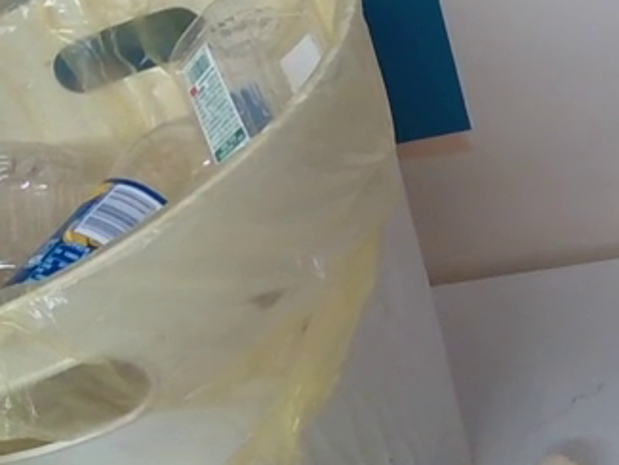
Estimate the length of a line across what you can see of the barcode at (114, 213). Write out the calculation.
True size ≈ 3.4 cm
Edge pixels: (85, 235), (146, 190)
Size in pixels = sqrt((146 - 85)^2 + (235 - 190)^2) = 76 px
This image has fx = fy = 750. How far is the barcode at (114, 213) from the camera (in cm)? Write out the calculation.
Distance = focal length * true size / size in pixels = 750 * 3.4 / 76 = 33.6 cm
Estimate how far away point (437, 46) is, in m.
0.447
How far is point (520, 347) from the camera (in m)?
0.507
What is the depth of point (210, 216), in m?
0.202
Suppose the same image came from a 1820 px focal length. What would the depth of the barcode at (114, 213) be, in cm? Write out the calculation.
Distance = focal length * true size / size in pixels = 1820 * 3.4 / 76 = 81.4 cm
